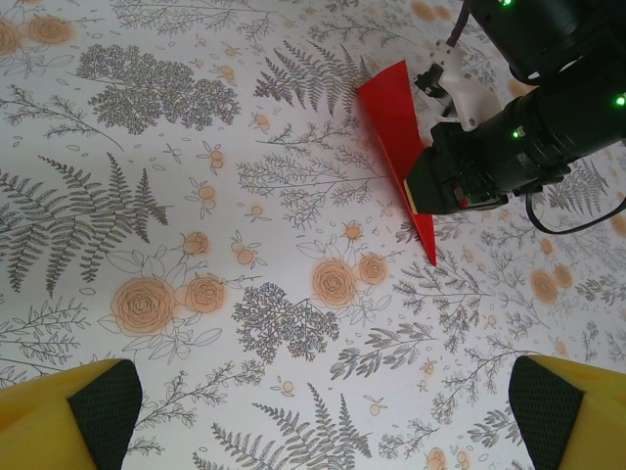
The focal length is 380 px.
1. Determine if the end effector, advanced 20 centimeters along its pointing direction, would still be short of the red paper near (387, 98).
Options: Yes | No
Yes
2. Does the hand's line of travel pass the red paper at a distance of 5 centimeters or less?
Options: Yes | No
No
